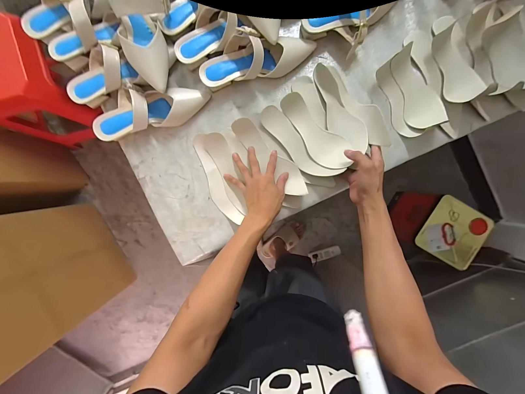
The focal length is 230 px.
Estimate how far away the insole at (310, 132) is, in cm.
49.7
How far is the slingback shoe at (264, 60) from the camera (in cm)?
47.2
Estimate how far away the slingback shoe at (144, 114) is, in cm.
49.9
